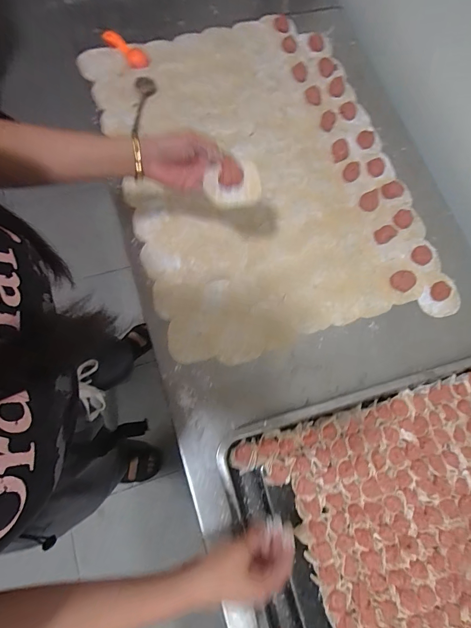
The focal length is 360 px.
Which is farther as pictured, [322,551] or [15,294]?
[322,551]

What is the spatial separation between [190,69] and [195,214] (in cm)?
33.0

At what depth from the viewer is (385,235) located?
655 millimetres

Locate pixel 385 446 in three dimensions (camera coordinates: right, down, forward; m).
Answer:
(0.218, 0.193, 0.522)

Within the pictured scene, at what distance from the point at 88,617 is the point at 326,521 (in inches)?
12.00

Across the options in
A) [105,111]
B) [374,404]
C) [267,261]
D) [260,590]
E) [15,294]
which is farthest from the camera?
[105,111]

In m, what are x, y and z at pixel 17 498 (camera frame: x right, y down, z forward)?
(-0.131, 0.111, 0.216)

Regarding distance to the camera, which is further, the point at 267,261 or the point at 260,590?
the point at 267,261

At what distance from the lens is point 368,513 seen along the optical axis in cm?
49.3

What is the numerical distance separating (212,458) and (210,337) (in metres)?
0.182

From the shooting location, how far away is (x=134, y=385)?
1.287m

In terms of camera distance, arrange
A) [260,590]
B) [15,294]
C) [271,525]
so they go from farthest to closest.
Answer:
1. [271,525]
2. [260,590]
3. [15,294]

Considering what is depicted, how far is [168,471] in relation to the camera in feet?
4.086

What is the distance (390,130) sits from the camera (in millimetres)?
726

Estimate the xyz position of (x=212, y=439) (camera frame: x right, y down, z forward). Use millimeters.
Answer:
(-34, 187, 539)

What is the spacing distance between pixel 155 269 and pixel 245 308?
0.536ft

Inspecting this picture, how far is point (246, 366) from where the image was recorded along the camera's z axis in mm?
570

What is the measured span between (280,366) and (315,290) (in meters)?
0.147

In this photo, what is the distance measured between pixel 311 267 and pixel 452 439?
0.339 metres

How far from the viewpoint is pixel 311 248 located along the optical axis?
0.637 metres

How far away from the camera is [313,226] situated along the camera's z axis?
0.654m

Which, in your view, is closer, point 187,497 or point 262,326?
point 262,326

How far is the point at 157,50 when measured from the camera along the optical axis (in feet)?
2.413
